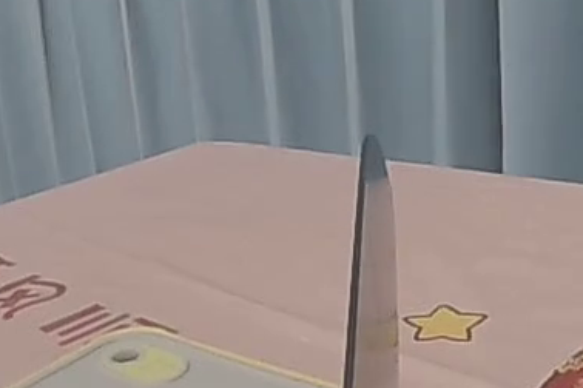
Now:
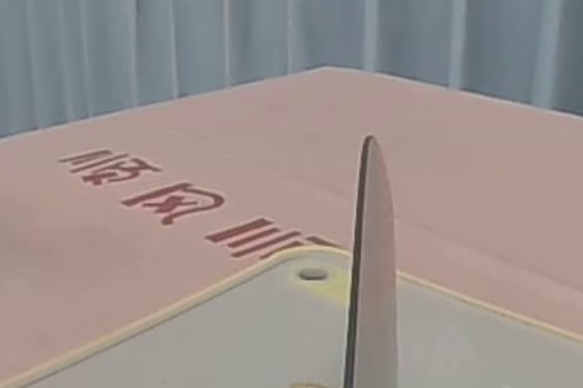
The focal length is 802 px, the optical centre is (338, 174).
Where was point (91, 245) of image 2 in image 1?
out of view
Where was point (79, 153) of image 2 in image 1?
out of view
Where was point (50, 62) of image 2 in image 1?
out of view
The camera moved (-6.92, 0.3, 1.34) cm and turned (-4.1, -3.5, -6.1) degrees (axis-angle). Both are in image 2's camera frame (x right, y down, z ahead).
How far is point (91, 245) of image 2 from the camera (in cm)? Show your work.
In image 1: out of view, so can't triangulate
Estimated depth ~ 38.2 cm
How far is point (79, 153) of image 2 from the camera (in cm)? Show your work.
In image 1: out of view, so can't triangulate
Estimated depth ~ 52.3 cm
